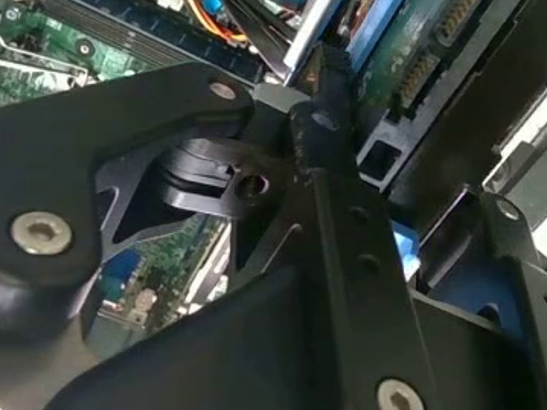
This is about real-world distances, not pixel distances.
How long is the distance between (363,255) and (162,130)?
3.6cm

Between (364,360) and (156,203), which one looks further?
(156,203)

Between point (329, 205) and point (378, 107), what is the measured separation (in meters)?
0.047

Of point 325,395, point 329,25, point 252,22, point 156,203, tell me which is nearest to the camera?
point 325,395

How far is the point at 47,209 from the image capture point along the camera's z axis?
7.3 centimetres

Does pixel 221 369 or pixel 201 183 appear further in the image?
pixel 201 183

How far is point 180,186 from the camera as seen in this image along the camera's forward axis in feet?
0.346

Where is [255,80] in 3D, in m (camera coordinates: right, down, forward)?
(-0.010, -0.069, 0.334)

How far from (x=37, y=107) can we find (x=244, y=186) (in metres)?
0.037

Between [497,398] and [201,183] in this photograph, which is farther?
[201,183]

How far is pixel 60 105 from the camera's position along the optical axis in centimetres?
8.9

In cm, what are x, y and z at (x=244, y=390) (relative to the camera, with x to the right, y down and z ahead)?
(-0.3, 2.0, 6.7)

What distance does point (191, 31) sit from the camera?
0.333 metres

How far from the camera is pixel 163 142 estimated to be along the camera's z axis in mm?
95

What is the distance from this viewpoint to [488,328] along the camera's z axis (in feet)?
0.298

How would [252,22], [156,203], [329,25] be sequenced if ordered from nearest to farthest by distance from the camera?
[156,203] → [329,25] → [252,22]

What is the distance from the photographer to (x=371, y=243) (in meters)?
0.085

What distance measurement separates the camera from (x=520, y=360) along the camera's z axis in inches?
3.21

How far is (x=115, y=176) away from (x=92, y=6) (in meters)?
0.255

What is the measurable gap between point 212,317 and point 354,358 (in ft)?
0.058

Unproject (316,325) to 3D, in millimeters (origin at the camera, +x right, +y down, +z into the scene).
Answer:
(5, 14, 74)

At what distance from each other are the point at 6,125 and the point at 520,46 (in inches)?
3.60

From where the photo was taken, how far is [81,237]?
7.2cm
